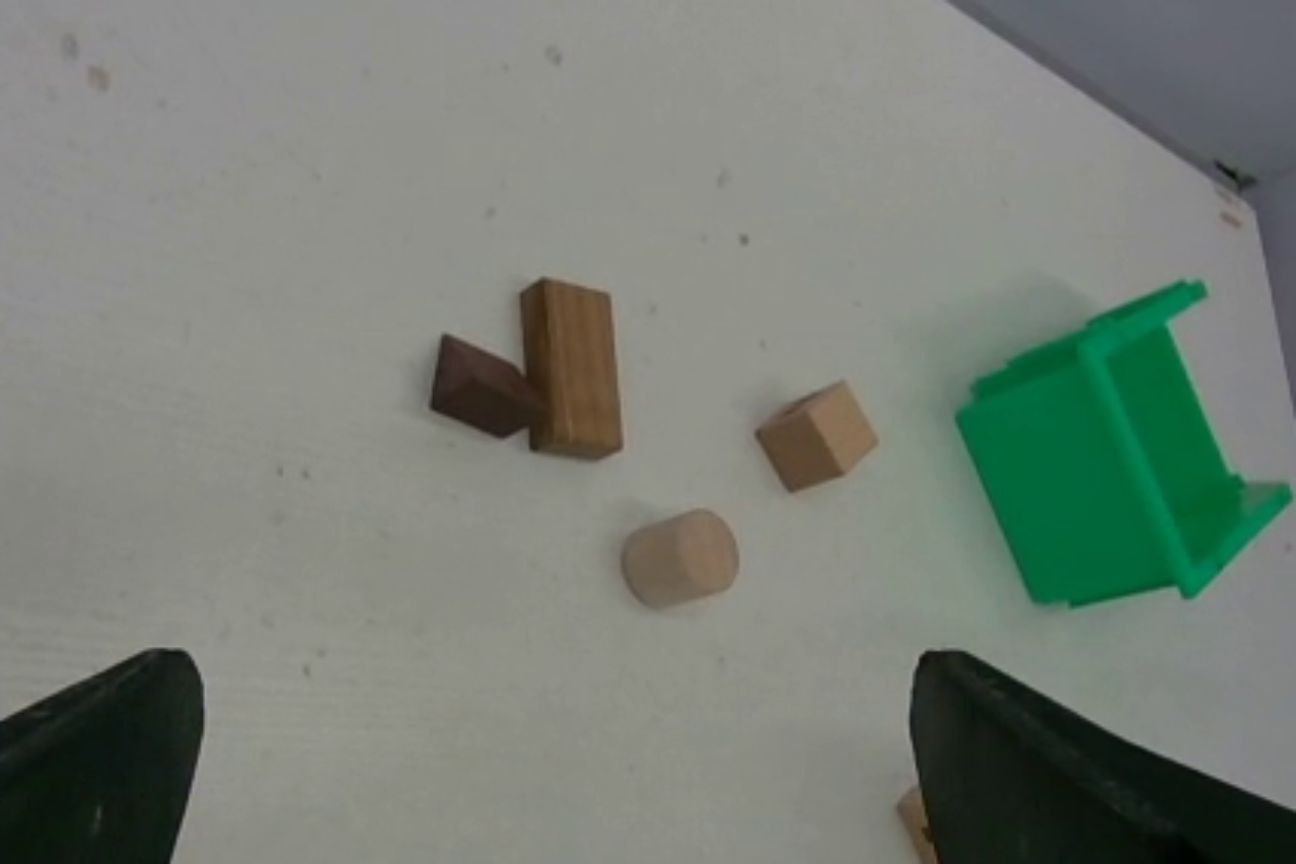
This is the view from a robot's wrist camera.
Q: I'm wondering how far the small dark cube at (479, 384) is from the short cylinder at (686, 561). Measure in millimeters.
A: Roughly 90 millimeters in a straight line.
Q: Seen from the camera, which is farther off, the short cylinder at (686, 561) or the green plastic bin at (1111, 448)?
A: The green plastic bin is the more distant one.
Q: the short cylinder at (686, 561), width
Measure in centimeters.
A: About 4.0 centimeters.
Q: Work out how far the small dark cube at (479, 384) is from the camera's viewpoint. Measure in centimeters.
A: Depth: 37.2 centimeters.
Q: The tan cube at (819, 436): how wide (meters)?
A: Close to 0.041 meters.
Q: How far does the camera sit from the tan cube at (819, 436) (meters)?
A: Depth: 0.454 meters.
